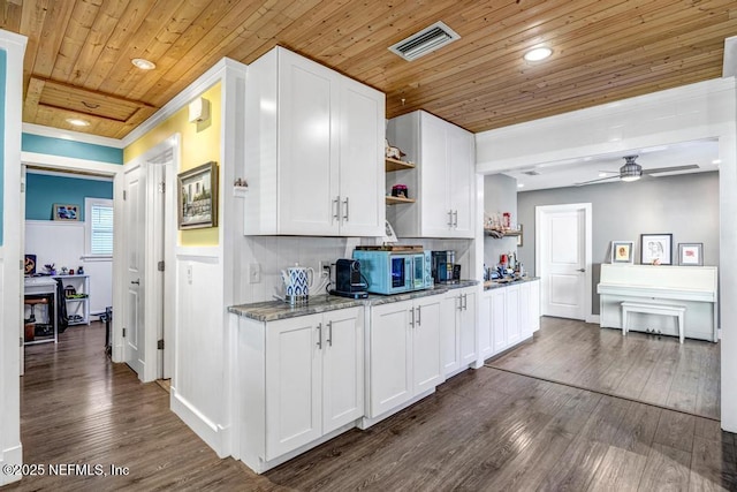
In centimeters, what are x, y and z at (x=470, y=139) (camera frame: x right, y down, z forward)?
(110, -114, 398)

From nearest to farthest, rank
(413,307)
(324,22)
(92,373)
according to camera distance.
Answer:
(324,22)
(413,307)
(92,373)

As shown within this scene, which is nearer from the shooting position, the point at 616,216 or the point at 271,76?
the point at 271,76

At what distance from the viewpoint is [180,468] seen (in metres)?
2.24

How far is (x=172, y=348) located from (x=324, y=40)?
290 cm

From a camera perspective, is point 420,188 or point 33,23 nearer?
point 33,23

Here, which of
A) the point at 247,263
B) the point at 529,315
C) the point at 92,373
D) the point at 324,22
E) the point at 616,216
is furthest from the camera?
the point at 616,216

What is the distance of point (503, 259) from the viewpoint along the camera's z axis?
212 inches

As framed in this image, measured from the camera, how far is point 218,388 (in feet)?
8.07

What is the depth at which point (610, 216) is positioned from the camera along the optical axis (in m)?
6.29

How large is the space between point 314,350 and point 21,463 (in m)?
1.85

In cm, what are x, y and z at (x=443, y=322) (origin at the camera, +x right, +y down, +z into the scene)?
(70, 70, 341)

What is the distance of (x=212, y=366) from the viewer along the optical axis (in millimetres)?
2529

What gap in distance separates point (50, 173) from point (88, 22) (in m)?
5.34

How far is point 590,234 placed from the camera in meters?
6.48

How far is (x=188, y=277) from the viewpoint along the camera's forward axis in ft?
9.27

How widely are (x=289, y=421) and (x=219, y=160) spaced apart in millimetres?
1749

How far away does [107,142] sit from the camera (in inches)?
162

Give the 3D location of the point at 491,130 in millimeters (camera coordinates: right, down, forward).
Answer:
(1306, -1226, 3924)

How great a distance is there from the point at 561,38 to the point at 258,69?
189 centimetres

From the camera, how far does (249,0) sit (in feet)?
6.07

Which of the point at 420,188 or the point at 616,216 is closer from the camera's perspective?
the point at 420,188

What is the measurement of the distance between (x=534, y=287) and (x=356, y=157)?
12.6ft
